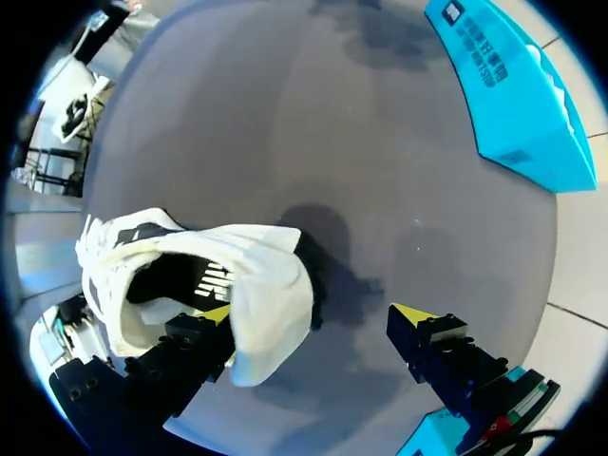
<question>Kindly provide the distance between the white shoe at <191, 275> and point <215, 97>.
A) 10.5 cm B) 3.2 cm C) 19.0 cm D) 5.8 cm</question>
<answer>C</answer>
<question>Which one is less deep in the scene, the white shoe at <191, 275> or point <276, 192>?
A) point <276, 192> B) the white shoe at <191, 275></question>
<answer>B</answer>
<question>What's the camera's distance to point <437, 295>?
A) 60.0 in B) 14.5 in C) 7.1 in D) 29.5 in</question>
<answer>C</answer>
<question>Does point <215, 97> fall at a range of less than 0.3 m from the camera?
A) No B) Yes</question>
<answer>B</answer>
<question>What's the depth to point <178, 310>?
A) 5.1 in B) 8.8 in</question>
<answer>A</answer>
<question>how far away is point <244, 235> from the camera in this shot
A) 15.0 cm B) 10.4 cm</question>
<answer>A</answer>
